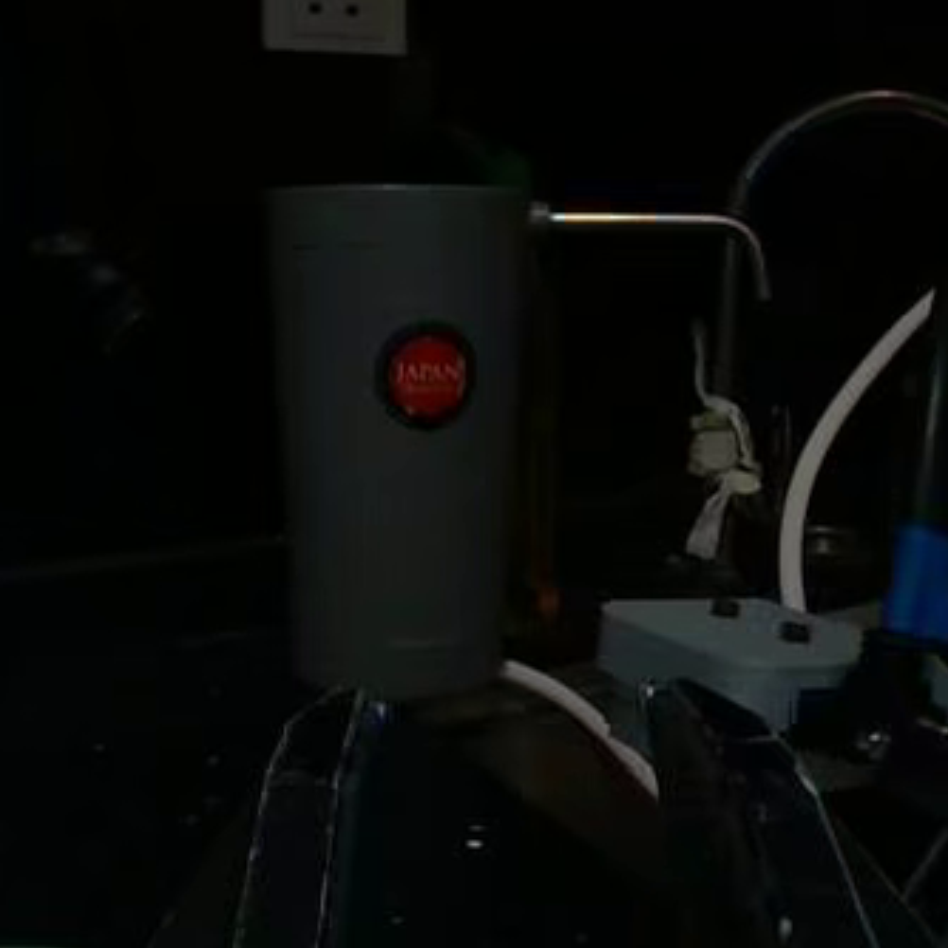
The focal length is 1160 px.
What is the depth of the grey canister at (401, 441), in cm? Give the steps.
Physical size ≈ 11.0 cm
Endpoints: (285, 441), (512, 441)
Size in pixels = 512 - 285 = 227 px
Distance = focal length × physical size / size in pixels = 1160 × 11.0 / 227 = 56.2 cm
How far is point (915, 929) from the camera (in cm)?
7.4
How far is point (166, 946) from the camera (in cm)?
7.7
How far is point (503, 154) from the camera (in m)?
0.655
